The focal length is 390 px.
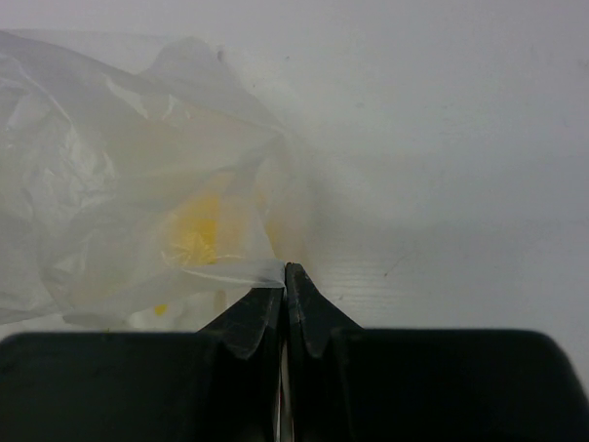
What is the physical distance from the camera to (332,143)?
1.016 feet

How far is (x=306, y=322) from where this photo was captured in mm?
86

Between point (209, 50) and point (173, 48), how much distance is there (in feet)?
0.12

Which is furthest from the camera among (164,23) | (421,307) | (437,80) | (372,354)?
(164,23)

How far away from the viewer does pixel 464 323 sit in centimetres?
25.6

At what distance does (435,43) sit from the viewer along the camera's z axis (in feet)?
1.04

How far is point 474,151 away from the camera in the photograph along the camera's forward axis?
286 mm

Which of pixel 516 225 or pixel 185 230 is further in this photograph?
pixel 185 230

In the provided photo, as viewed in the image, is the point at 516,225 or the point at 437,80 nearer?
the point at 516,225

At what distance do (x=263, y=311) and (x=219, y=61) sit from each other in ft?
1.04

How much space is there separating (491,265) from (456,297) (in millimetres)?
32

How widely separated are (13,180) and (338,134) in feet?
0.94

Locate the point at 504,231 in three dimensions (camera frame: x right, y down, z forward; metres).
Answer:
(0.145, 0.007, 0.267)

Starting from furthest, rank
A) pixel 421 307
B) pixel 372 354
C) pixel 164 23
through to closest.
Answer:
pixel 164 23, pixel 421 307, pixel 372 354

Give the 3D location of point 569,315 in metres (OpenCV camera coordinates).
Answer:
(0.174, 0.060, 0.246)

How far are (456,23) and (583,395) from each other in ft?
1.17

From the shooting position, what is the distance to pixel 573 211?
0.26m

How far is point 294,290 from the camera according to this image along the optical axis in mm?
110

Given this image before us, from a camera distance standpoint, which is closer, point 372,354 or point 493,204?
point 372,354

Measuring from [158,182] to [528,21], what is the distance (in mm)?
328

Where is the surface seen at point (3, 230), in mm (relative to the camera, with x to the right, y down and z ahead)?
(-255, 9, 326)

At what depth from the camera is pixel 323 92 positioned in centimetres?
32.5

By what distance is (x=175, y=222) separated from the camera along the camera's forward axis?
12.32 inches
